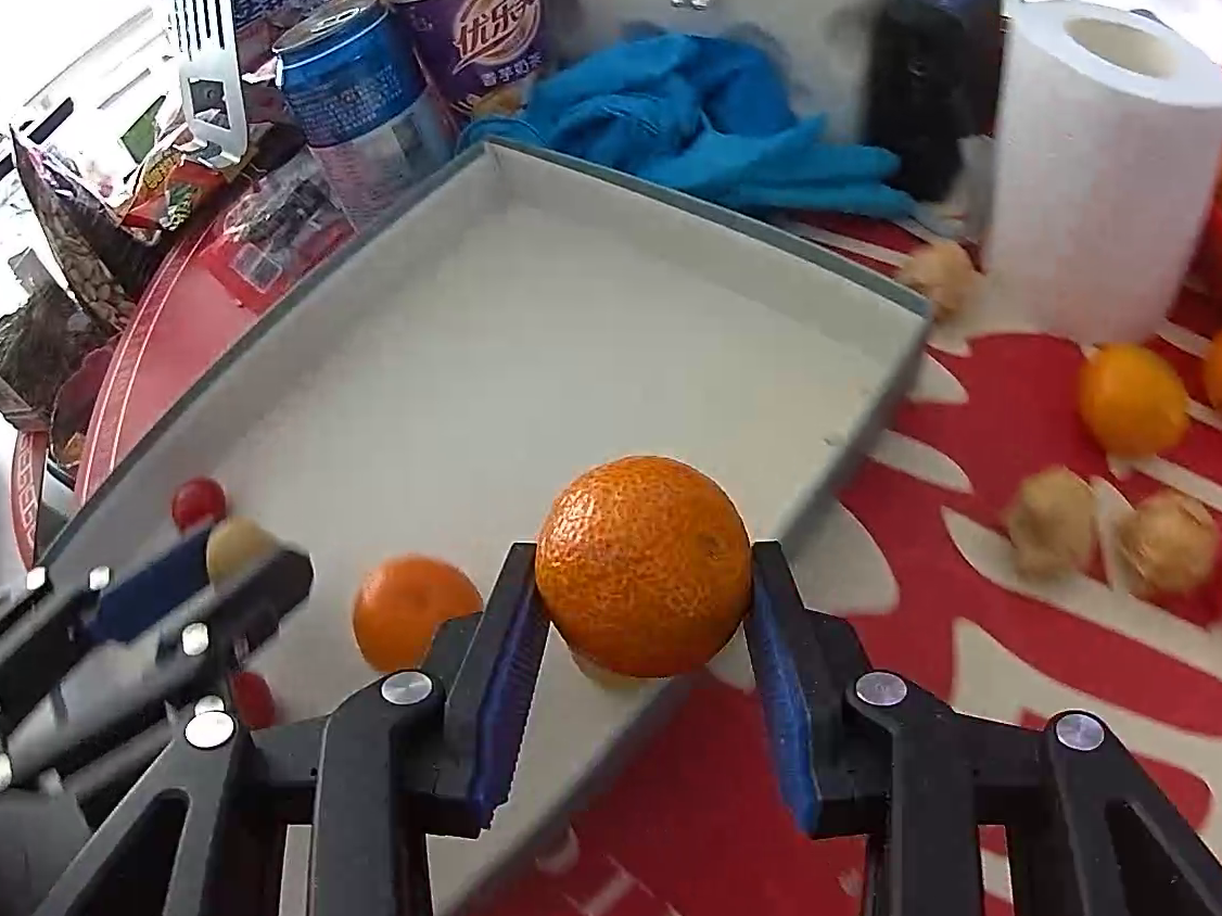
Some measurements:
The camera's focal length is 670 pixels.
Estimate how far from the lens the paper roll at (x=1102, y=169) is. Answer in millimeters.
Seen from the camera, the paper roll at (x=1102, y=169) lies at a depth of 151 millimeters.
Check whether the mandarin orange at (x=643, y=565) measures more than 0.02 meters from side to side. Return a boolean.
true
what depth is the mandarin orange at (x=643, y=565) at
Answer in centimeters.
The camera is separated from the mandarin orange at (x=643, y=565) by 9.5 centimeters.
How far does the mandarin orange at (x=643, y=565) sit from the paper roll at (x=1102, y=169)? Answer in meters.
The Euclidean distance from the paper roll at (x=1102, y=169) to the mandarin orange at (x=643, y=565) measures 0.167 meters.
